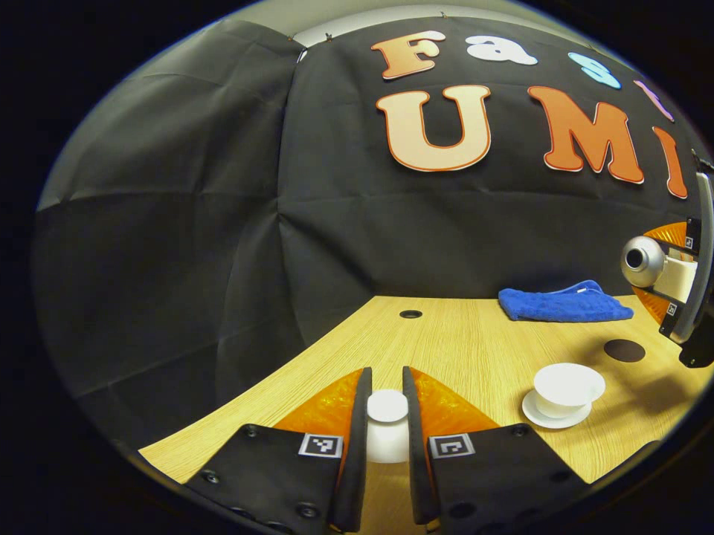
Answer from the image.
(1) Are the camera and point 462,189 separated by more than 290 millimetres? Answer in JSON.
Solution: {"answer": true}
(2) what is distance of the open white teacup seen at 567,385 to the camera
(Unit: mm) No need to be exact. Answer in JSON.
Solution: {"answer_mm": 136}
(3) What's the distance to the folded blue cloth seen at 564,305 from the camera position, in mm? No need to be exact. Answer in JSON.
Solution: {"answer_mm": 387}
(4) Tell me if the white teacup lid seen at 387,423 is beyond 30 millimetres from the camera. Answer in JSON.
Solution: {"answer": true}
(5) Depth reading at point 412,433, in mm? No need to be exact. Answer in JSON.
Solution: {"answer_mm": 69}
(6) Which has the larger distance to the camera, point 326,413 or the wooden table seen at 456,349? Answer in JSON.
Solution: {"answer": "wooden table seen at 456,349"}
(7) How far does point 546,194 lie from the point of view of this shot, in mm? No need to be exact. Answer in JSON.
Solution: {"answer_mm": 433}
